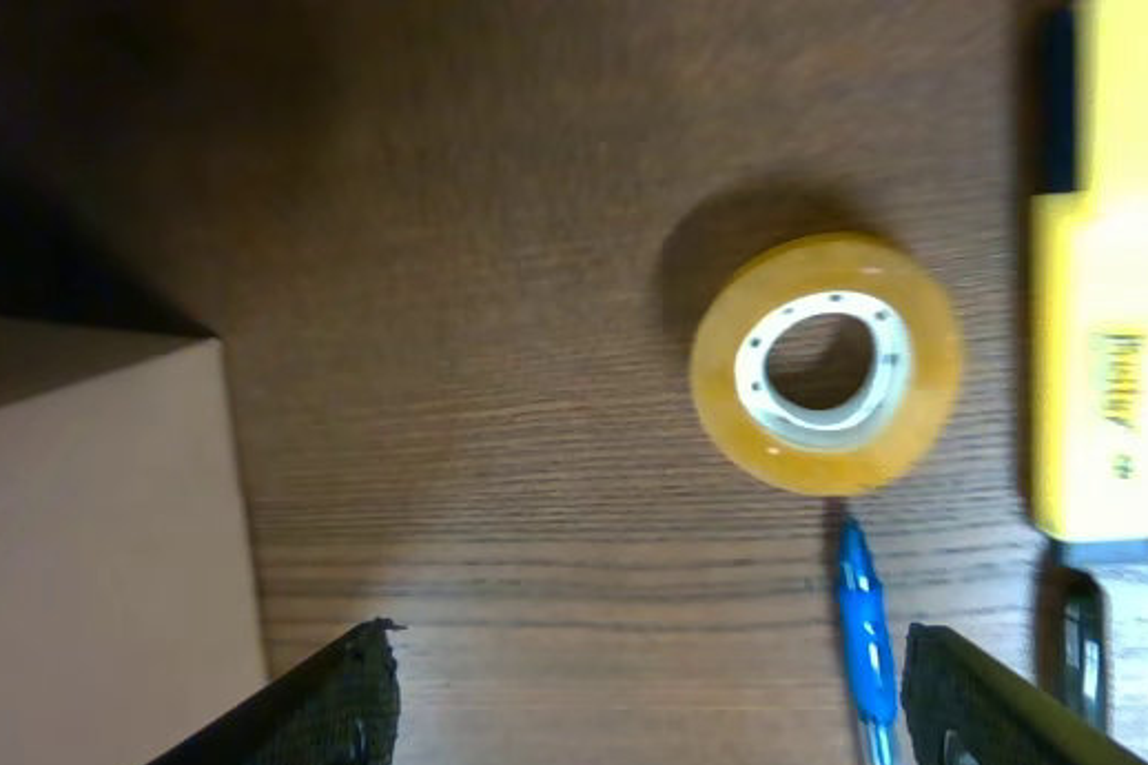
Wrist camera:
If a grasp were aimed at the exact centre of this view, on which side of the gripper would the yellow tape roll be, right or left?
Right
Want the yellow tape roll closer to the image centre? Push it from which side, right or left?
Right
